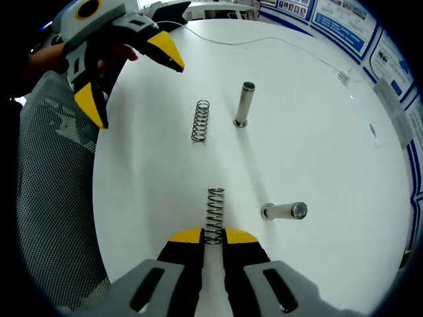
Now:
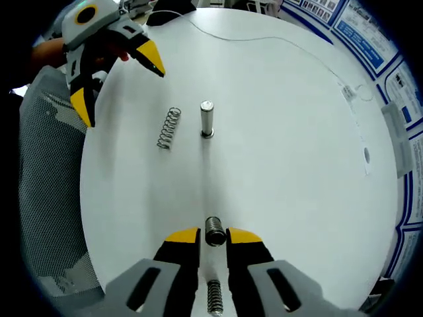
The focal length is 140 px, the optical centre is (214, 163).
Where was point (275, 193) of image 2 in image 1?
[316, 173]
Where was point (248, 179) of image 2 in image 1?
[290, 162]
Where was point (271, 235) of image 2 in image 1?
[321, 216]
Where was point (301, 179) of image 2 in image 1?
[332, 157]
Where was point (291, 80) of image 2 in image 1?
[296, 73]
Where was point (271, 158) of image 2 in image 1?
[304, 140]
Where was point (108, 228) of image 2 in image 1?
[132, 247]
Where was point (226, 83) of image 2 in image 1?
[244, 78]
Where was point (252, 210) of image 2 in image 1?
[301, 192]
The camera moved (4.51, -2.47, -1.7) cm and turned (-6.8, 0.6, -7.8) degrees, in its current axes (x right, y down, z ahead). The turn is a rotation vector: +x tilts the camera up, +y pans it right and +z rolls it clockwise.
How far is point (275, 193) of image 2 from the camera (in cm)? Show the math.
In image 1: (316, 173)
Lens distortion: too large to triangulate
Depth ≈ 15.5 cm
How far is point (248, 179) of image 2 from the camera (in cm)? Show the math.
In image 1: (290, 162)
Lens distortion: too large to triangulate
Depth ≈ 15.8 cm
